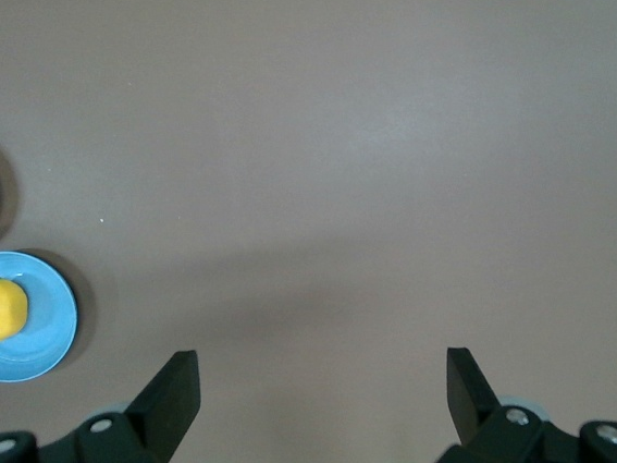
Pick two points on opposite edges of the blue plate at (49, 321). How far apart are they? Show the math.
Actual size ≈ 17.7 cm
Edges: (38, 258), (38, 375)
Size in the image = 375 − 258 = 117 px
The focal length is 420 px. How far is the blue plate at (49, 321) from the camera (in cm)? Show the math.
Distance = focal length × actual size / size in the image = 420 × 17.7 / 117 = 63.5 cm
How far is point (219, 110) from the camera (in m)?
0.633
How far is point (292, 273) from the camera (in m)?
0.651
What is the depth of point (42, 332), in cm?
64.0
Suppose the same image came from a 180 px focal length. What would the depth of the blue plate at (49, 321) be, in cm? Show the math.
Distance = focal length × actual size / size in the image = 180 × 17.7 / 117 = 27.2 cm
